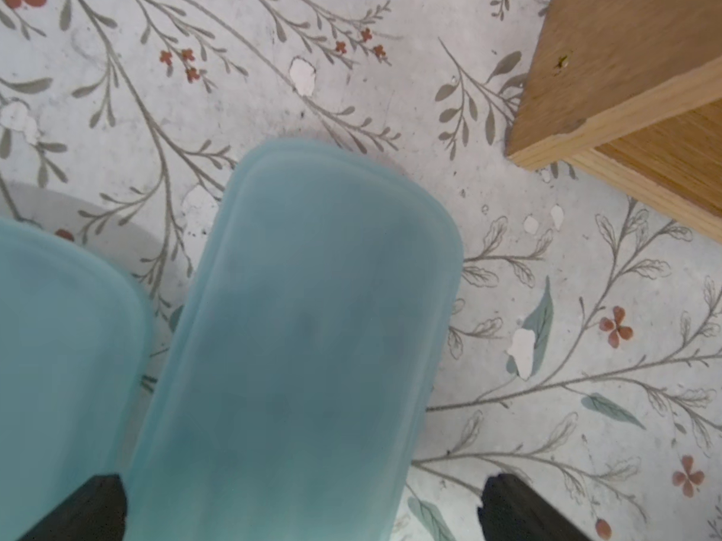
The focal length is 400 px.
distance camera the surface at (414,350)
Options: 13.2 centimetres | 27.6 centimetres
13.2 centimetres
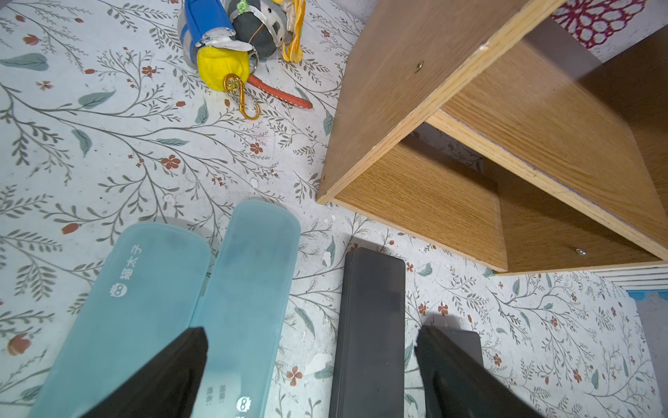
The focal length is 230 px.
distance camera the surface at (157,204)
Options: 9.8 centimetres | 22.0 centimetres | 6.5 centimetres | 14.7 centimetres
22.0 centimetres
